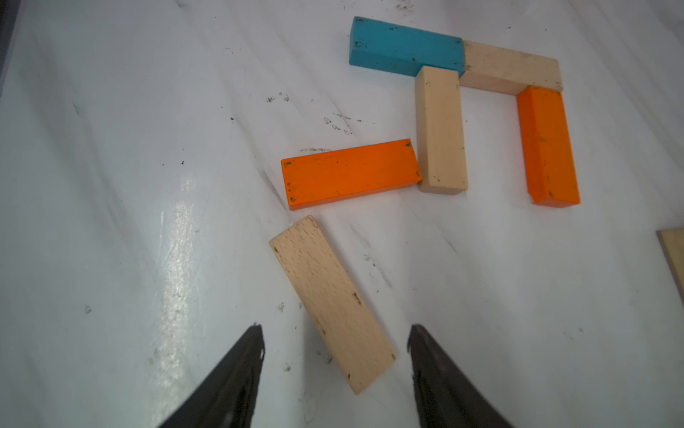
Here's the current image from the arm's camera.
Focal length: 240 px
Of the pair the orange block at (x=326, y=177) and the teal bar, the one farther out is the teal bar.
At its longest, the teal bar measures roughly 91mm.
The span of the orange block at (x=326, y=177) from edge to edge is 30mm.
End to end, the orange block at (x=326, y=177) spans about 88mm.
